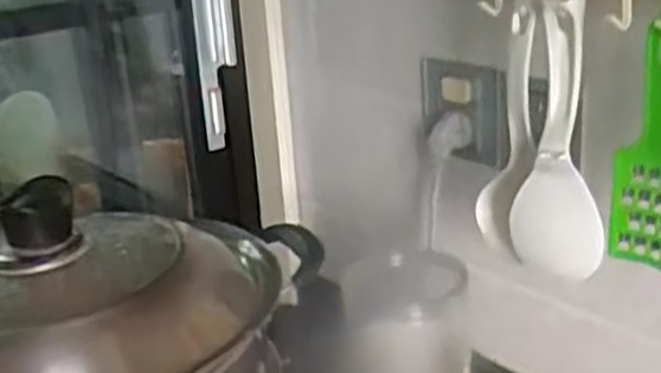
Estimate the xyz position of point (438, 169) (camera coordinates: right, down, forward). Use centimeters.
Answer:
(9.6, -1.5, 79.3)

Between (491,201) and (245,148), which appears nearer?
(491,201)

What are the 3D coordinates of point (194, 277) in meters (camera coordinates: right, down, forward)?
(-0.079, 0.053, 0.522)

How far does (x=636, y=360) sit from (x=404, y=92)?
34.4 centimetres

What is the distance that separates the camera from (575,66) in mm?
589

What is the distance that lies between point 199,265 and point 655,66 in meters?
0.30

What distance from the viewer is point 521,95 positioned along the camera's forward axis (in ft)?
2.03

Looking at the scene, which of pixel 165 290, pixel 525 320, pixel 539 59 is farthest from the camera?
pixel 525 320

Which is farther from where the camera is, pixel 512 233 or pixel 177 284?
pixel 512 233

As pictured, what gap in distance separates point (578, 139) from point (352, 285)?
0.22 m

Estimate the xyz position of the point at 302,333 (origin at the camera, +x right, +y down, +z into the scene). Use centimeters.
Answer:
(-2.4, 12.5, 76.5)

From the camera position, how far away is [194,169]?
1062 mm

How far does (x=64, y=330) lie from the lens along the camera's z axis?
1.553 feet

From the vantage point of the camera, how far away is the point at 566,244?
606 millimetres

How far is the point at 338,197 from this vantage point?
39.64 inches

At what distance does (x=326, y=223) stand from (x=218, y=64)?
0.22 meters

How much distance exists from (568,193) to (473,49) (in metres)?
0.21

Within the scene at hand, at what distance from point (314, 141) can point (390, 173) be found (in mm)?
103

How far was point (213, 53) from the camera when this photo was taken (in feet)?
3.33

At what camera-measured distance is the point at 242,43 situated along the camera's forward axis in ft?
3.46

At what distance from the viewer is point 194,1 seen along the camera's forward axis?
0.99 meters

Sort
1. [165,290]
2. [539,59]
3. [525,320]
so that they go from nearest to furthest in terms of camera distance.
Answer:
[165,290]
[539,59]
[525,320]

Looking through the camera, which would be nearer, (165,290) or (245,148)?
(165,290)
